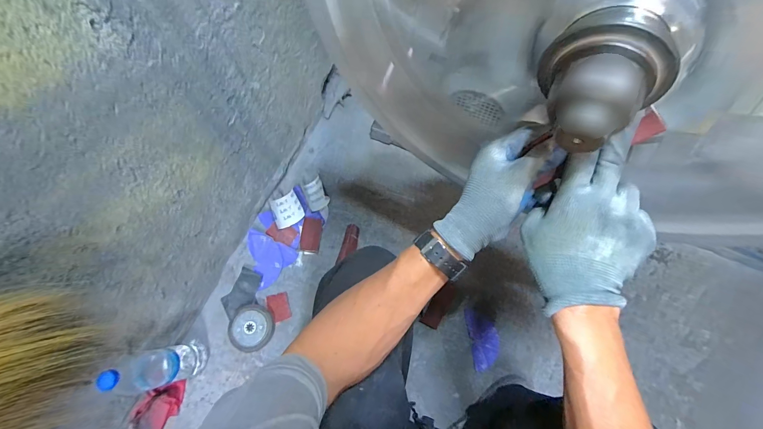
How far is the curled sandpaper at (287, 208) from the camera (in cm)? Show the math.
Endpoints: (274, 221), (302, 206)
True size: about 8.8 cm
Size in pixels = sqrt((302 - 274)^2 + (221 - 206)^2) = 32 px
Focal length: about 330 px
Depth = focal length * true size / size in pixels = 330 * 8.8 / 32 = 90.8 cm
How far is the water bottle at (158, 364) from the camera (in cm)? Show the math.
Endpoints: (95, 387), (207, 352)
True size: about 25.1 cm
Size in pixels = sqrt((207 - 95)^2 + (387 - 352)^2) = 117 px
Depth = focal length * true size / size in pixels = 330 * 25.1 / 117 = 70.8 cm
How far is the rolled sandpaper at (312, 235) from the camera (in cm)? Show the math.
Endpoints: (314, 217), (308, 252)
True size: about 10.1 cm
Size in pixels = sqrt((314 - 308)^2 + (252 - 217)^2) = 36 px
Depth = focal length * true size / size in pixels = 330 * 10.1 / 36 = 92.6 cm
